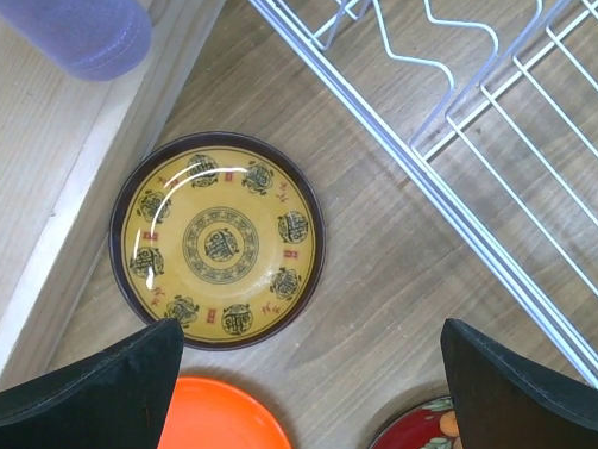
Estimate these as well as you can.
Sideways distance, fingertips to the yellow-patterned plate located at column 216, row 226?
left: 75 mm
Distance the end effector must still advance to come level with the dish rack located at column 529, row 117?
217 mm
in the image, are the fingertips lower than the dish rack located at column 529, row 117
yes
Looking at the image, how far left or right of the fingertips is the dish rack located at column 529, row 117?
right: 150 mm
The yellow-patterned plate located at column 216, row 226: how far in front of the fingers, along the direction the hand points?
158 mm
